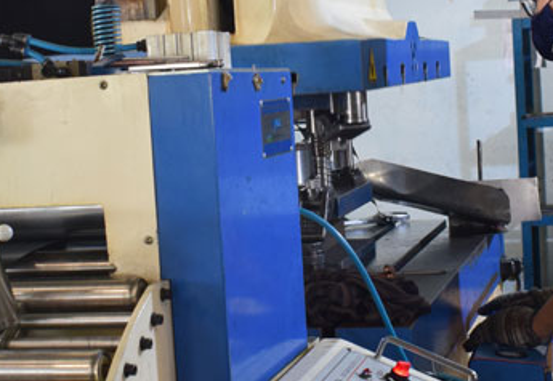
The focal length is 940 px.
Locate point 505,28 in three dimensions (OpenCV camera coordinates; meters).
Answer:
(1.01, -0.71, 4.02)

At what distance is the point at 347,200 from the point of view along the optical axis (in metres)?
1.79

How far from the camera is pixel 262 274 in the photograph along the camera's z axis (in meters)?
1.04

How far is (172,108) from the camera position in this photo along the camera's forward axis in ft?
3.00

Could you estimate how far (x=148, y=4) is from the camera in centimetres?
153

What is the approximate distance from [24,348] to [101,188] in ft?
0.54

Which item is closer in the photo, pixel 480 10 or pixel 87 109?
pixel 87 109

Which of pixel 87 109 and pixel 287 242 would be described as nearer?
pixel 87 109

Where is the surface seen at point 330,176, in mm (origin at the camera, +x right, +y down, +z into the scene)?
(105, -26, 1814)

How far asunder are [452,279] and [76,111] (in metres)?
1.04

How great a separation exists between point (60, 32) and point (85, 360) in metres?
0.99

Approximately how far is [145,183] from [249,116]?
0.46ft

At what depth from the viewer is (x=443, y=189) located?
7.18 feet

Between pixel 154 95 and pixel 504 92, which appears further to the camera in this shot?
pixel 504 92

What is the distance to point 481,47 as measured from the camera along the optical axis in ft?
13.4

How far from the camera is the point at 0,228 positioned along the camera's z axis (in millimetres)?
836

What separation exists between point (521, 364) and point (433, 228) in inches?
32.5

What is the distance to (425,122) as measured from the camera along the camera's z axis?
4.18m

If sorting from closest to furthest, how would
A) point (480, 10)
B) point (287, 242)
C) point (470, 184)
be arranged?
point (287, 242) < point (470, 184) < point (480, 10)

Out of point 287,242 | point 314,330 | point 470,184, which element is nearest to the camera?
point 287,242

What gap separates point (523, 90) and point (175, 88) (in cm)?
293

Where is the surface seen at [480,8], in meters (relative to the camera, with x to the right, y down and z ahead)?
(0.90, -0.80, 4.05)

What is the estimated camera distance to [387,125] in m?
4.25
